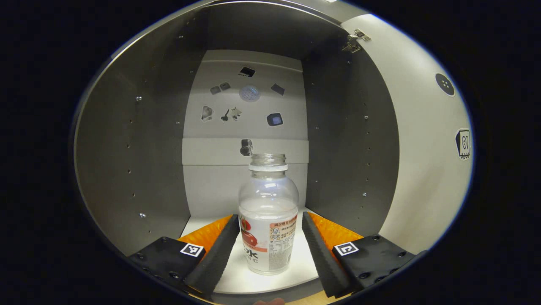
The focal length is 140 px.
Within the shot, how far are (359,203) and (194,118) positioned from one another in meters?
0.453

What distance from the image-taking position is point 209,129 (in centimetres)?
33.1

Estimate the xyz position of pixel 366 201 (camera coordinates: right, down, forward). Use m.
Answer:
(0.181, 0.100, 0.189)

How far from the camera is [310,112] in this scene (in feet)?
1.269

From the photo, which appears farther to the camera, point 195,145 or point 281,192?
point 195,145

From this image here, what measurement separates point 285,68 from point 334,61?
0.680 ft

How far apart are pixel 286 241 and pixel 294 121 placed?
370 mm

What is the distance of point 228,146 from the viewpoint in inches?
13.20

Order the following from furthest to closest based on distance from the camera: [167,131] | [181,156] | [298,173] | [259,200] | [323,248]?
1. [298,173]
2. [181,156]
3. [167,131]
4. [259,200]
5. [323,248]

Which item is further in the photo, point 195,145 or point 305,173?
point 305,173

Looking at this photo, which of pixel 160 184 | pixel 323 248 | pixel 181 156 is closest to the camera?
pixel 323 248

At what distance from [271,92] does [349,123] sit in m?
0.261

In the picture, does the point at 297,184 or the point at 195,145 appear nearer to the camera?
the point at 195,145

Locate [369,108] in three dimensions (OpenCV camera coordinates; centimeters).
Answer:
(18.5, -9.4, 18.5)

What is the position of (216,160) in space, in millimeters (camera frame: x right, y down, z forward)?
(-133, 19, 323)

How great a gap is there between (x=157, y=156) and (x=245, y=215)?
185mm

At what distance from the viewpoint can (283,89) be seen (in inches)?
15.64

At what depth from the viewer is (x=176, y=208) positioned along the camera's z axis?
0.220m

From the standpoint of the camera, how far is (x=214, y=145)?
324 mm

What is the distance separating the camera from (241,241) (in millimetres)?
215

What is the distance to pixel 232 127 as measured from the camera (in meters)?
0.351

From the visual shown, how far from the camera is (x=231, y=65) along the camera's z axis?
34.4 centimetres

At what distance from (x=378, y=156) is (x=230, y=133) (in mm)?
344
